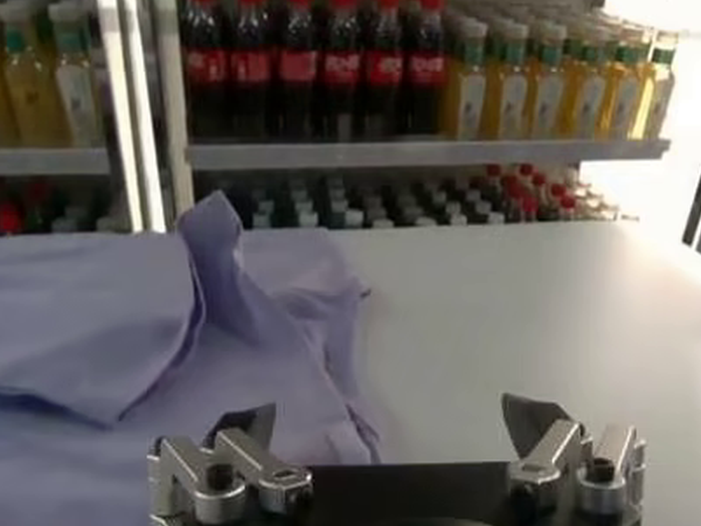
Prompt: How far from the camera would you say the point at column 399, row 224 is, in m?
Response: About 1.124 m.

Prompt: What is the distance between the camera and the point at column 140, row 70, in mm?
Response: It's roughly 790 mm from the lens.

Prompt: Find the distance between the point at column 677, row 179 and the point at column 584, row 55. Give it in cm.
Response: Roughly 63.7 cm in a straight line.

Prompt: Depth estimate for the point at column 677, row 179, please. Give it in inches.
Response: 57.0 in.

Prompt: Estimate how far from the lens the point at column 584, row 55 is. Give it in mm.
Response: It's about 1001 mm away.

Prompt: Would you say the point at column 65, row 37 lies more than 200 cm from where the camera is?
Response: no

